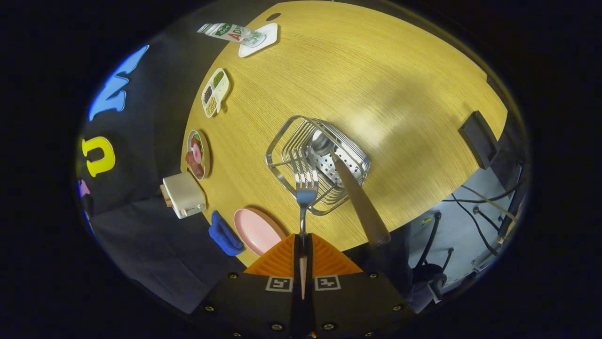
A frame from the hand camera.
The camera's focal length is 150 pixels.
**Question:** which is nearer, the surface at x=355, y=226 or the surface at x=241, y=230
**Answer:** The surface at x=355, y=226.

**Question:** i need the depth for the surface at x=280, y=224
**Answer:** 14.0 in.

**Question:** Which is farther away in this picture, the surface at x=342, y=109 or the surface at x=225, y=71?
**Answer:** The surface at x=225, y=71.

